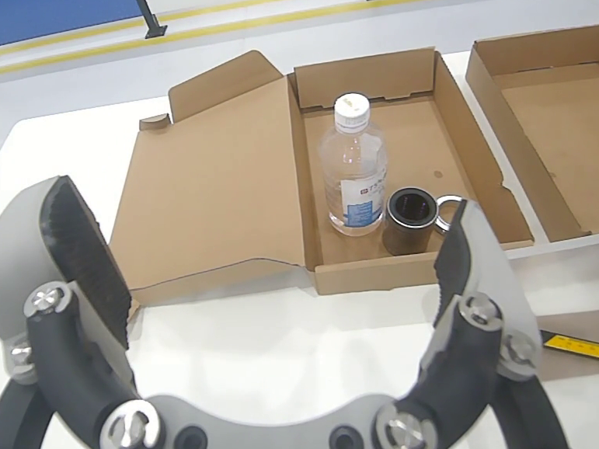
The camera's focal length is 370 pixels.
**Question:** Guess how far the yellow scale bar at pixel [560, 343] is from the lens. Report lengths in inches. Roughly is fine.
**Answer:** It's about 13 in away.

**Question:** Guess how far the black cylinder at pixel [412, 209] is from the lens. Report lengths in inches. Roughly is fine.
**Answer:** It's about 15 in away.

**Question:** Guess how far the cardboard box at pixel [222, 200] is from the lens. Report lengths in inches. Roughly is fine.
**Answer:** It's about 18 in away.

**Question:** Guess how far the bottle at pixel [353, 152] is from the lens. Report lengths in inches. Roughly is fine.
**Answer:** It's about 13 in away.

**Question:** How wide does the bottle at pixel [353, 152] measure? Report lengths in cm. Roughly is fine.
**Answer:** Just about 6 cm.

